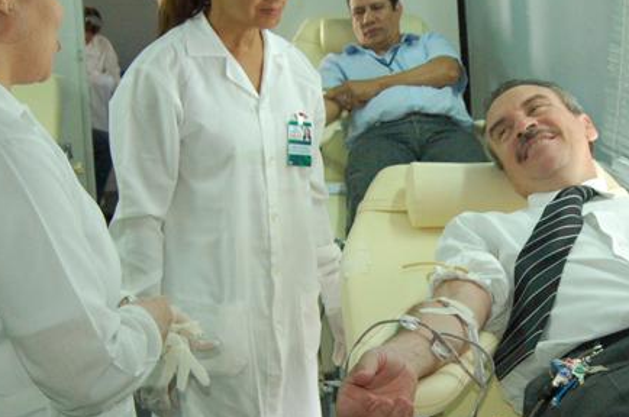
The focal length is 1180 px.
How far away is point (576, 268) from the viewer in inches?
83.2

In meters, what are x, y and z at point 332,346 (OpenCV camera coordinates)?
(0.05, 0.34, 2.94)

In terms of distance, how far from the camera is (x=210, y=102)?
2.18 meters

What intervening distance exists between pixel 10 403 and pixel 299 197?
2.90 ft

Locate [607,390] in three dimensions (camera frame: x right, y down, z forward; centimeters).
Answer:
(44, 27, 171)

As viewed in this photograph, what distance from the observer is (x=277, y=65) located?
7.67 ft

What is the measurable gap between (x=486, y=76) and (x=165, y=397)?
3.26m

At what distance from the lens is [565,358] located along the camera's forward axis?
2.01 meters

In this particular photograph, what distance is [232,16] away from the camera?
7.29ft

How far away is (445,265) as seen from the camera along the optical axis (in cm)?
218

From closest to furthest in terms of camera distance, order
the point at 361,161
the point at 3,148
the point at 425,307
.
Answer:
the point at 3,148 < the point at 425,307 < the point at 361,161

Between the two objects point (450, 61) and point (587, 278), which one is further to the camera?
point (450, 61)

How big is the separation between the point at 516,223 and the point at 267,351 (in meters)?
0.55

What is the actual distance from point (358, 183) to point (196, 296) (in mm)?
1714

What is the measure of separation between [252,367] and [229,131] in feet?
1.45

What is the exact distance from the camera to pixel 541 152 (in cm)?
244

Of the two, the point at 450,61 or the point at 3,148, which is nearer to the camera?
the point at 3,148

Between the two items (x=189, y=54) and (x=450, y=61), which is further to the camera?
(x=450, y=61)

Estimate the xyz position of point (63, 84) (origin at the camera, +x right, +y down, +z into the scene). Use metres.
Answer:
(-1.05, -0.52, 5.24)

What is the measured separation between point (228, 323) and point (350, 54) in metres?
2.40

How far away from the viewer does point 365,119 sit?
4092mm

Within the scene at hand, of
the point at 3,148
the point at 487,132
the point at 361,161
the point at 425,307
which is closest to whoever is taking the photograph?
the point at 3,148

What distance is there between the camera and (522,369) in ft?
6.83
